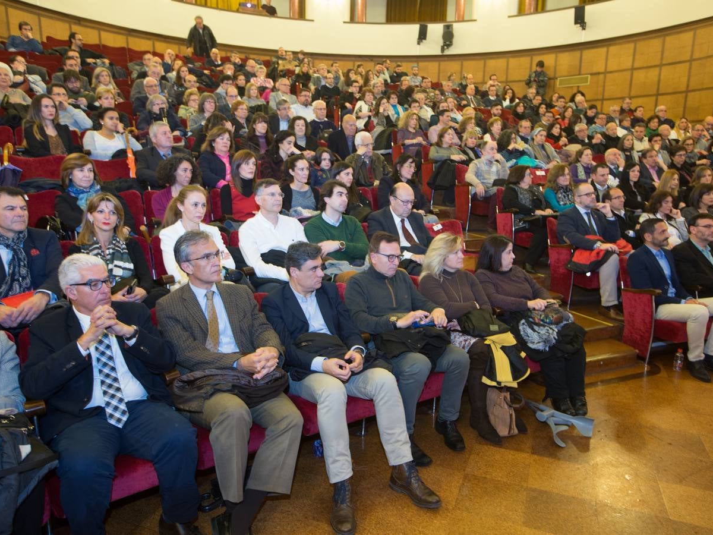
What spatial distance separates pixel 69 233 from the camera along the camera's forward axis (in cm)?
292

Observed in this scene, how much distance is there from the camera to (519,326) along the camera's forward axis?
2663 millimetres

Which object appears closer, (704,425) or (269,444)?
(269,444)

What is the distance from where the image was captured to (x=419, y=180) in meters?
5.51

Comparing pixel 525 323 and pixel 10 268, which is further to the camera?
pixel 525 323

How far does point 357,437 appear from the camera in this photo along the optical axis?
2.43 m

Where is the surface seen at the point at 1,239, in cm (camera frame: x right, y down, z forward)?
(-156, -12, 221)

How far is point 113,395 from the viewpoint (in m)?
1.73

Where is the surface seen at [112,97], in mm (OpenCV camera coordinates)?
(-2330, -1619, 4779)

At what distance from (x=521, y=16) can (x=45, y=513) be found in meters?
12.8

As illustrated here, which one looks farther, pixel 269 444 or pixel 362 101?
pixel 362 101

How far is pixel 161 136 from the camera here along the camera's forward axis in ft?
12.5

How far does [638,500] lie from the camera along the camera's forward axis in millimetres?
1896

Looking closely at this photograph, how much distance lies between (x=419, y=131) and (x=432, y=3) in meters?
8.77

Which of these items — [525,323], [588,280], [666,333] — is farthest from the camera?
[588,280]

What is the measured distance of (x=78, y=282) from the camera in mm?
1683

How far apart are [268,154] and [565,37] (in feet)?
31.1

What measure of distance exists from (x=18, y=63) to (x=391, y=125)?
4347 mm

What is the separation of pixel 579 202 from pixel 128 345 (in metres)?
3.47

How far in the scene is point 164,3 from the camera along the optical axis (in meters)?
10.1

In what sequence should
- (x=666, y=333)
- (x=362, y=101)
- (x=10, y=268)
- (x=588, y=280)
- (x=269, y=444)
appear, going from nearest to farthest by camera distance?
(x=269, y=444) < (x=10, y=268) < (x=666, y=333) < (x=588, y=280) < (x=362, y=101)

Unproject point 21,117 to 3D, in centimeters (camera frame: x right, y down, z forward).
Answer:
(-291, -130, 437)

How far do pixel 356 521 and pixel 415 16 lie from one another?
1381 centimetres
